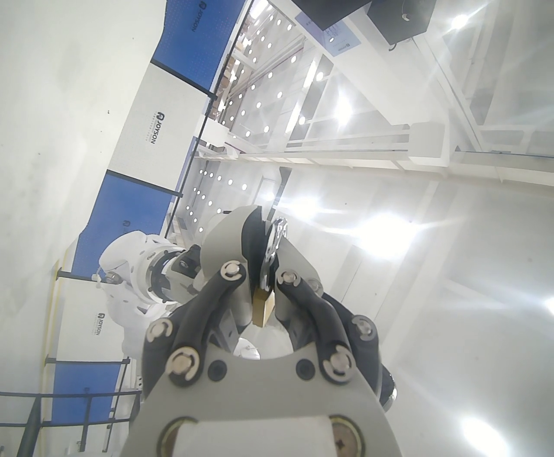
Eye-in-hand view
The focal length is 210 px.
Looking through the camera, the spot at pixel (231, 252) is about 0.12 m away.
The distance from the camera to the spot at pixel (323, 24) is 2.13 m.
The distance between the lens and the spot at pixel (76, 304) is 2.96 m.
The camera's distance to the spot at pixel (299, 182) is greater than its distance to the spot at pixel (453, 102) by 2.78 m.
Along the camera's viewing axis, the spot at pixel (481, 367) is 2.54 m out.
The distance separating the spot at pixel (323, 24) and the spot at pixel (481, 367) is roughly 4.78 m.
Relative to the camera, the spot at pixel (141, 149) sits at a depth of 2.66 m.
